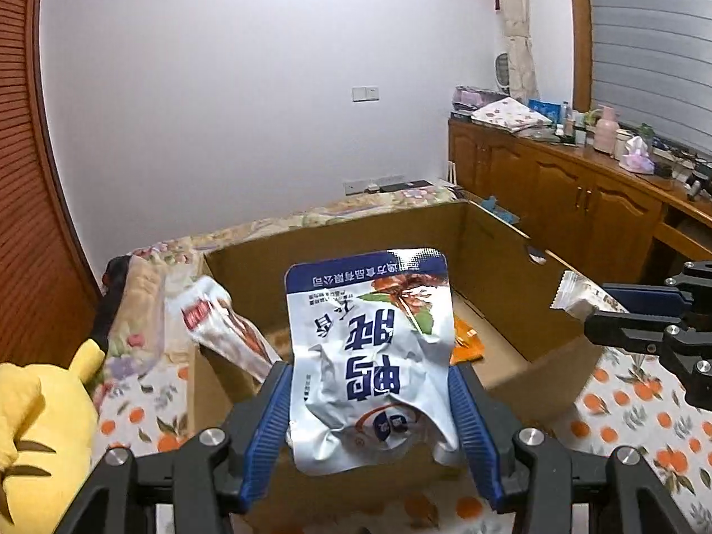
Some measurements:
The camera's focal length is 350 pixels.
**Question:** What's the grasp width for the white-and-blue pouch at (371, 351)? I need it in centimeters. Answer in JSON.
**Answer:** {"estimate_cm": 5.6}

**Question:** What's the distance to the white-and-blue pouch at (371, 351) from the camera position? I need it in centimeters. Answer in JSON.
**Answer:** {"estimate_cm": 11.6}

